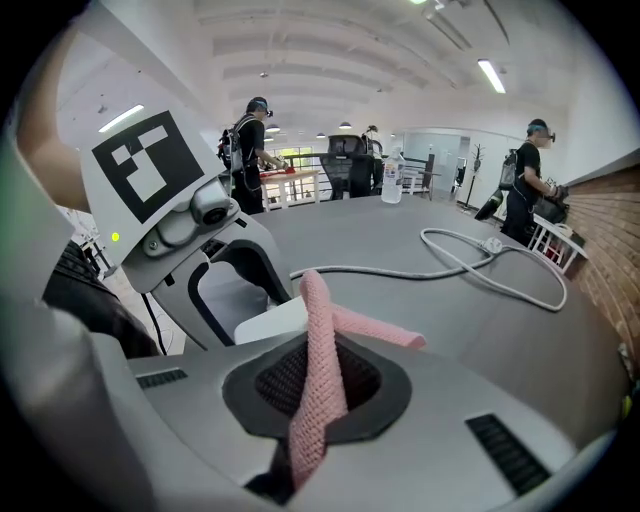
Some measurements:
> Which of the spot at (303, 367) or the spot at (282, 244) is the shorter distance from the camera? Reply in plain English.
Closer: the spot at (303, 367)
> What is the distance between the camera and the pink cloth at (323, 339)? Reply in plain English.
The depth is 8.1 centimeters.
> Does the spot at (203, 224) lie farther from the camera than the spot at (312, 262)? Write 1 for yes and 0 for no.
0
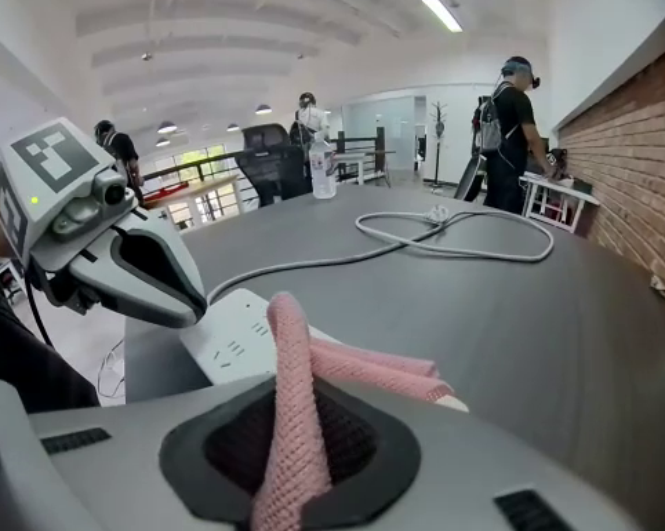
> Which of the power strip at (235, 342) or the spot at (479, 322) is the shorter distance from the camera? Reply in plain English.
Closer: the power strip at (235, 342)
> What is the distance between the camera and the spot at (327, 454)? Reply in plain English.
The depth is 6.5 centimeters.
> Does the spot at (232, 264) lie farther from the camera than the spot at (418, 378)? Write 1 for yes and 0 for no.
1
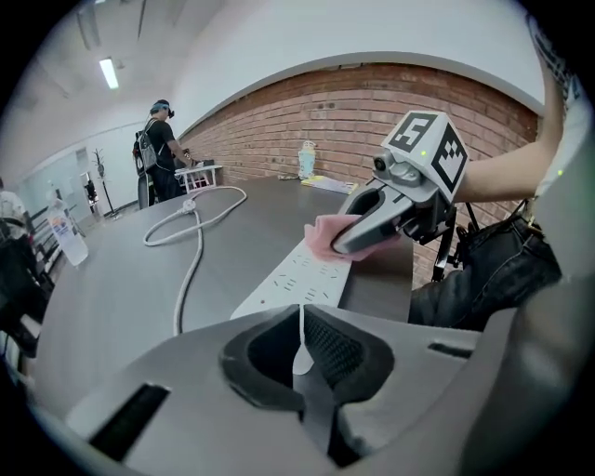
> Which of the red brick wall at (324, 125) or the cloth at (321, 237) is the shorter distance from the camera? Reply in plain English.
Closer: the cloth
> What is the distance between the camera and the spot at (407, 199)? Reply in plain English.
The depth is 12.2 centimeters.
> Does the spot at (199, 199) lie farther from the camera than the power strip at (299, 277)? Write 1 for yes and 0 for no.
1
